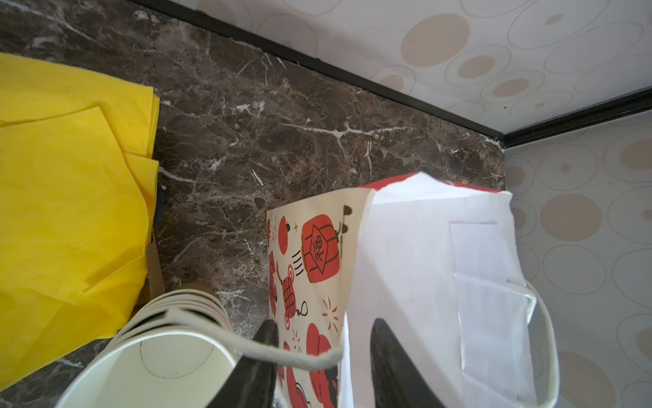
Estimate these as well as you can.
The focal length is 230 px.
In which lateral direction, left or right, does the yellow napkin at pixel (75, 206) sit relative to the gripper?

The yellow napkin at pixel (75, 206) lies to the gripper's left.

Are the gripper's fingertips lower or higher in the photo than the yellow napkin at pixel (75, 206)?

The gripper's fingertips are lower in the photo.

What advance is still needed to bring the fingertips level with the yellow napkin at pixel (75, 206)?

The fingertips would come level with the yellow napkin at pixel (75, 206) after a forward move of 13.1 cm.

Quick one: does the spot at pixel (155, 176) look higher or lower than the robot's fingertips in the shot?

The spot at pixel (155, 176) is higher in the shot.

